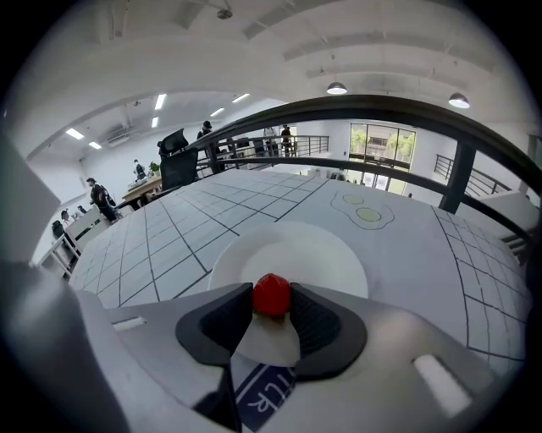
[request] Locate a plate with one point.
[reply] (326, 253)
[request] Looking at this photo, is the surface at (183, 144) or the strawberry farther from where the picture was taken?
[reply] surface at (183, 144)
